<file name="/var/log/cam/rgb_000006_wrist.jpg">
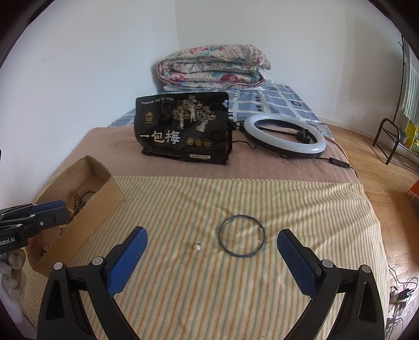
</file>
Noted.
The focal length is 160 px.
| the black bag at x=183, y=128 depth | 13 inches |
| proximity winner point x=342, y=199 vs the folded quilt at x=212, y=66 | point x=342, y=199 |
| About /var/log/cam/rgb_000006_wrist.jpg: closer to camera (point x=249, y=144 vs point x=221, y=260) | point x=221, y=260 |
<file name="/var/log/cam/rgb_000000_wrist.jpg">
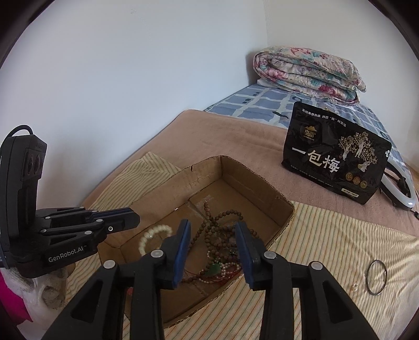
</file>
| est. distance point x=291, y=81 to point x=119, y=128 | 38 inches |
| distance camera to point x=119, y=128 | 15 inches |
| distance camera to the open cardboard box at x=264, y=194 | 10 inches |
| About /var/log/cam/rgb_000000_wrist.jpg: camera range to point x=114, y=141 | 15 inches |
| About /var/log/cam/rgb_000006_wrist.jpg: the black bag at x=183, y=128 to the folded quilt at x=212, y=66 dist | 32 inches |
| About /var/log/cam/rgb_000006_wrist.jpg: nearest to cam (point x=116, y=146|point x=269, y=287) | point x=269, y=287 |
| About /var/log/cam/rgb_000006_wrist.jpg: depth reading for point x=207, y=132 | 12 inches |
